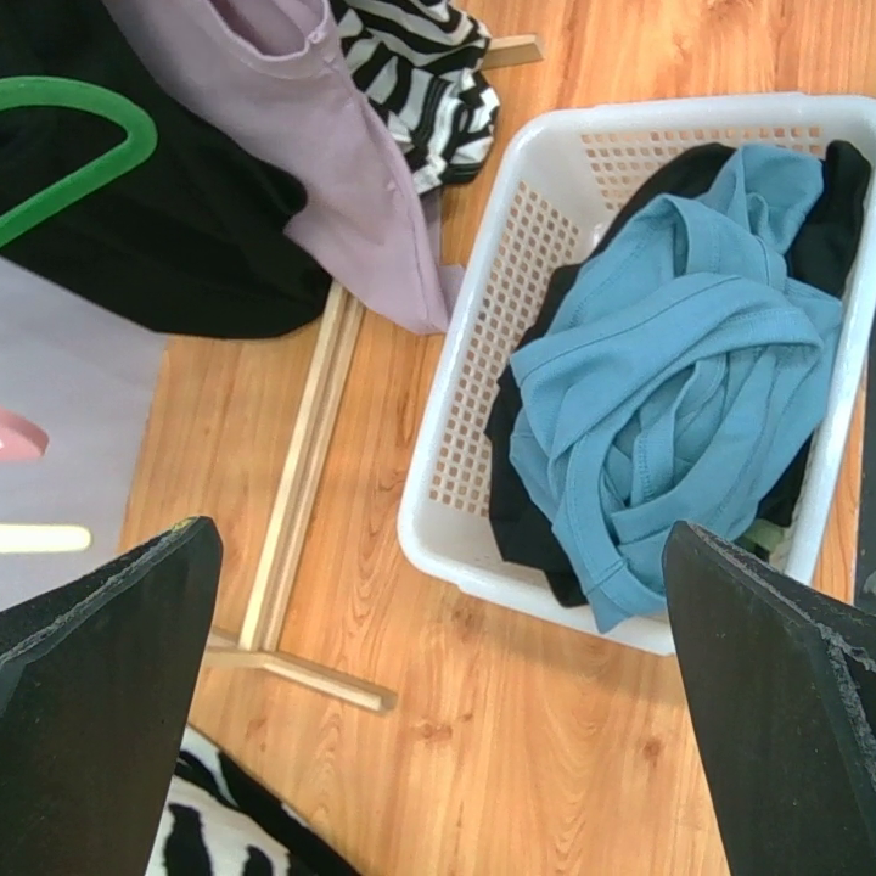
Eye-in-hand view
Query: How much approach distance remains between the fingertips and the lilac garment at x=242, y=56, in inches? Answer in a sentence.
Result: The forward distance from the fingertips along the gripper's pointing direction to the lilac garment at x=242, y=56 is 14.2 in.
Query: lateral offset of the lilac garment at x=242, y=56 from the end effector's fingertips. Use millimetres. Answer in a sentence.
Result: The horizontal offset in the image from the tool tip to the lilac garment at x=242, y=56 is 115 mm to the left.
